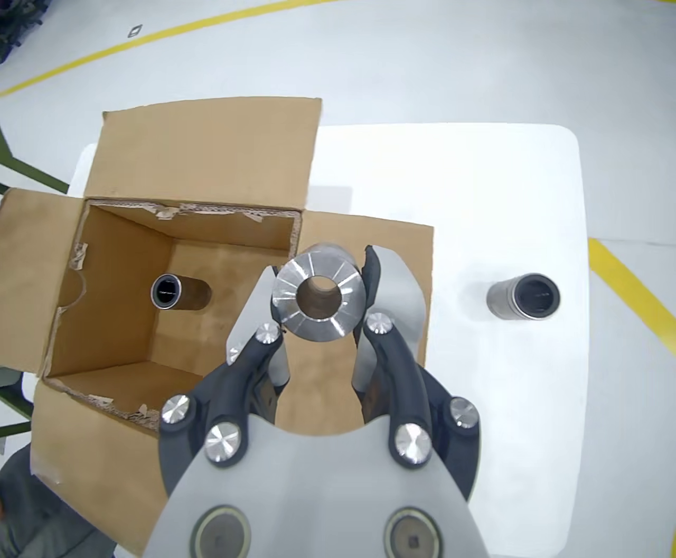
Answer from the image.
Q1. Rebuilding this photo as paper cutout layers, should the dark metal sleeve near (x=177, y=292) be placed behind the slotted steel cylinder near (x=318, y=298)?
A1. yes

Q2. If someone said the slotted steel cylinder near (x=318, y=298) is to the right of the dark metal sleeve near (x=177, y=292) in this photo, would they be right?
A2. yes

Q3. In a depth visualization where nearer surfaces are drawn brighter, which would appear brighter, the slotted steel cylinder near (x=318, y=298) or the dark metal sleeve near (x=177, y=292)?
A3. the slotted steel cylinder

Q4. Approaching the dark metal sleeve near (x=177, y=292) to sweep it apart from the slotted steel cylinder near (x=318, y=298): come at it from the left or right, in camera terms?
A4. right

